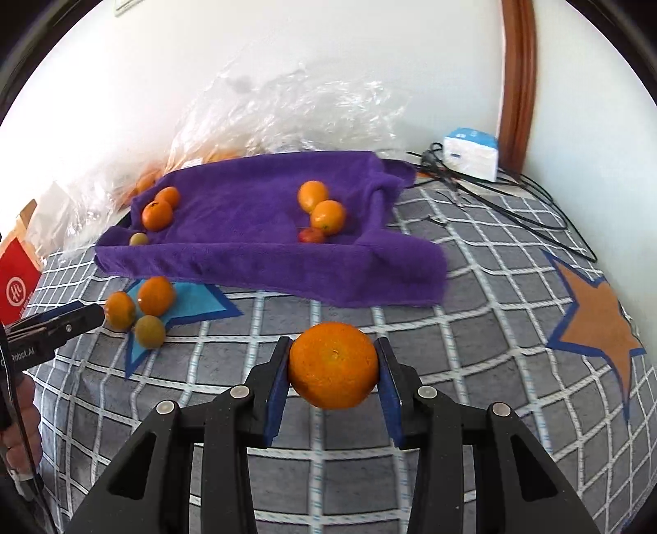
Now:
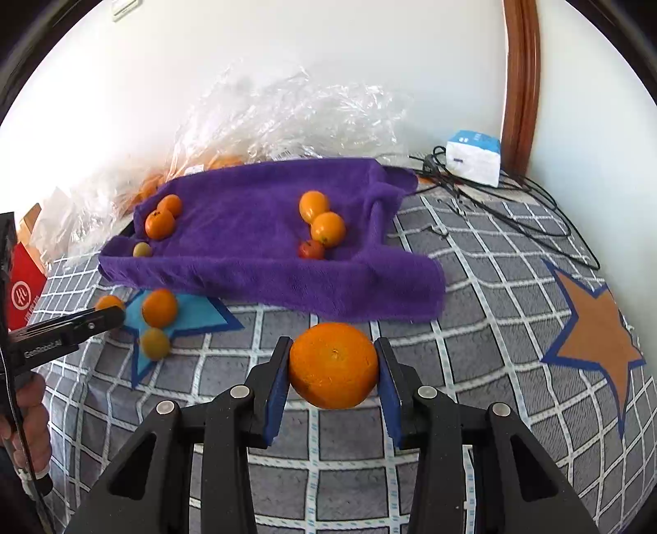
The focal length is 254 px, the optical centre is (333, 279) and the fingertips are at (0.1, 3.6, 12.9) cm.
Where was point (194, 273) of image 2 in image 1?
[192, 261]
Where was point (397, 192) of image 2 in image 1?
[398, 181]
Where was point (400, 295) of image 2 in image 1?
[403, 280]
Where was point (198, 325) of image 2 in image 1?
[195, 313]
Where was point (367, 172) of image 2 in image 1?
[367, 164]
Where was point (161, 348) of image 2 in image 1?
[156, 336]
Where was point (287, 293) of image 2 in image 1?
[288, 278]
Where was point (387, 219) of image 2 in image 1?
[387, 208]
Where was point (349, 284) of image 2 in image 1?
[352, 269]
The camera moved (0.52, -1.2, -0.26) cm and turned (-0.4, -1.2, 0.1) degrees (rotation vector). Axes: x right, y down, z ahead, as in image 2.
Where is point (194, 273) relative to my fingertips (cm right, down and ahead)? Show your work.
Match in image 1: (192, 261)
Lens distortion: too large to triangulate
Depth by eye ~ 18.5 cm
Right of the camera ~ -11.4 cm
Down from the camera ~ -0.5 cm
Offset = (right, down, depth) - fingertips = (-11.4, -0.5, 18.5) - (0.1, 3.6, 12.9) = (-11.5, -4.1, 5.6) cm
Between the fingers? no
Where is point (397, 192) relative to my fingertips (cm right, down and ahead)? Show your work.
Match in image 1: (398, 181)
Lens distortion: too large to triangulate
Depth by eye ~ 21.4 cm
Right of the camera ~ 5.7 cm
Down from the camera ~ -7.9 cm
Offset = (right, down, depth) - fingertips = (5.7, -7.9, 21.4) - (0.1, 3.6, 12.9) = (5.6, -11.5, 8.5) cm
Between the fingers? no
